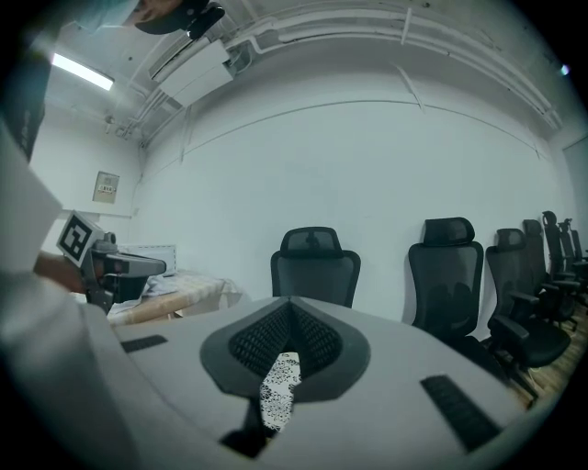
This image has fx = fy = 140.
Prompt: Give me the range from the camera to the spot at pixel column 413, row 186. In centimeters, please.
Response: ~69.5 centimeters

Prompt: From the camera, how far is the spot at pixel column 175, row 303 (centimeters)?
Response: ~53.0 centimeters

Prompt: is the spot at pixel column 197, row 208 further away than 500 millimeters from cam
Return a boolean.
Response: True

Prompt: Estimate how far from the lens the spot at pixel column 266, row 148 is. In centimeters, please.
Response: ~100.2 centimeters

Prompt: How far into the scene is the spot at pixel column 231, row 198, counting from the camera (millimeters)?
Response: ~1075 millimeters

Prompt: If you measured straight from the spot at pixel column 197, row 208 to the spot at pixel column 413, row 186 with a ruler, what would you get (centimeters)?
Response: ~178.0 centimeters

